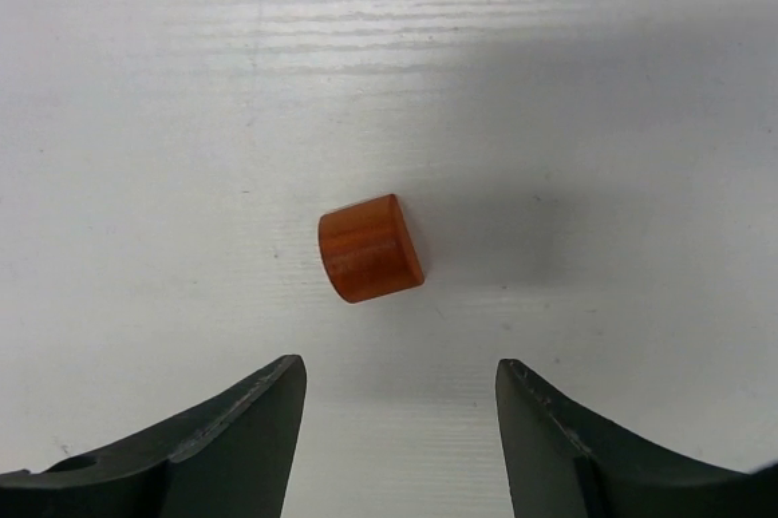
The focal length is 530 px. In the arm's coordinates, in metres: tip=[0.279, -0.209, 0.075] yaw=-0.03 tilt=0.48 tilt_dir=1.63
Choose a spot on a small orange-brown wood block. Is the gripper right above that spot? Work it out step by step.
Small orange-brown wood block: at (368, 256)
Where the gripper would land: (412, 292)
Gap right in the image ≈ -0.014 m
Gap up in the image ≈ 0.021 m
Image right, in the arm's axes = (cos(yaw), sin(yaw)) = (cos(-0.03), sin(-0.03)) = (1.000, -0.030)
Image up, in the arm's axes = (-sin(yaw), cos(yaw)) = (0.030, 1.000)
Move = gap right × image right + gap up × image up = -0.014 × (1.000, -0.030) + 0.021 × (0.030, 1.000) = (-0.013, 0.021) m
Target = tip + move = (0.279, -0.209) + (-0.013, 0.021) = (0.266, -0.188) m
Length of the move = √((-0.013)² + 0.021²) = 0.025 m
Lined up (within 0.02 m)? 0.025 ≥ 0.02, so no
